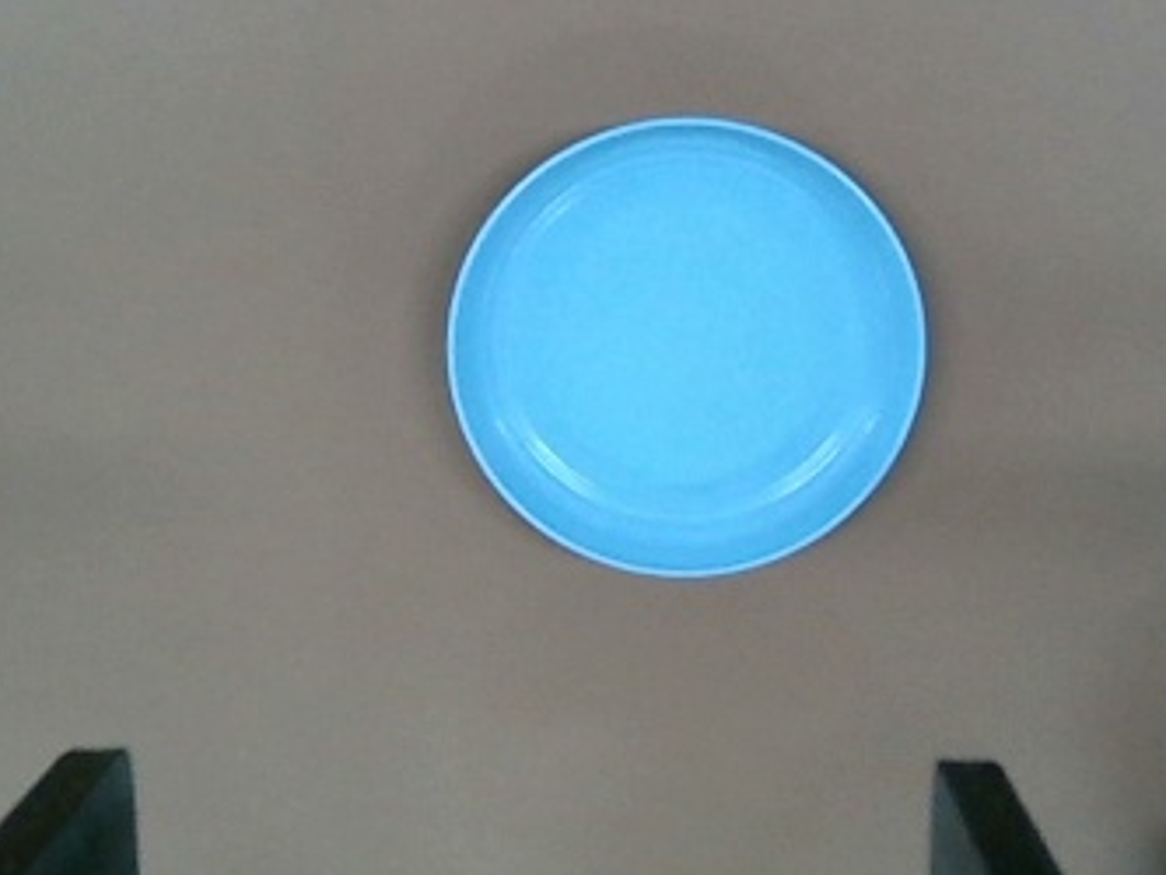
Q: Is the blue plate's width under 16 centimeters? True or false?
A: False.
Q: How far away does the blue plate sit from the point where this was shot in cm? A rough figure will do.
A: 58 centimeters.
